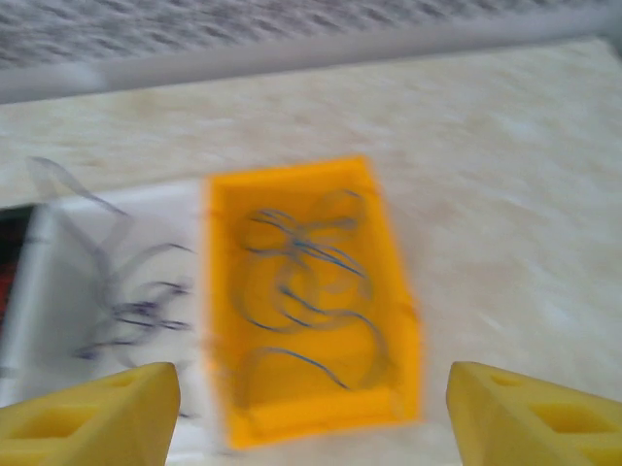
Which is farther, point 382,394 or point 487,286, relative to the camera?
point 487,286

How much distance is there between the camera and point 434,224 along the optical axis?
0.34m

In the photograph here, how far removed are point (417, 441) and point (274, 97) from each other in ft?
1.20

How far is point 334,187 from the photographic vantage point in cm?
29.5

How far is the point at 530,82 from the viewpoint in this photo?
42.4 centimetres

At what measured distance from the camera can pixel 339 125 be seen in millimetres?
408

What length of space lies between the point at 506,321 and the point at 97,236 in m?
0.33

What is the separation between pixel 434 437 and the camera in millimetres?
257

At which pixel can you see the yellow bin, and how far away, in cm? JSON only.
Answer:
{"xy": [222, 320], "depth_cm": 23.0}

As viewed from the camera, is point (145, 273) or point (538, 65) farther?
point (538, 65)

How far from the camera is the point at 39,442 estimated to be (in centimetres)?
5.9

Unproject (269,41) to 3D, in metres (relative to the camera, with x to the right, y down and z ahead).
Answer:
(-0.048, -0.225, 0.436)

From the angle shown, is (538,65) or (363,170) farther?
(538,65)

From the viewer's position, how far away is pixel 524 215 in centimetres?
33.9

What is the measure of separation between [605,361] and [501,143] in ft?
0.71

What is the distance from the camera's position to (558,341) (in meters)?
0.28

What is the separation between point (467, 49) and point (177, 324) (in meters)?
0.45

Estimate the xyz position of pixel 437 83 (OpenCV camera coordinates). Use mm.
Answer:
(144, -174, 432)
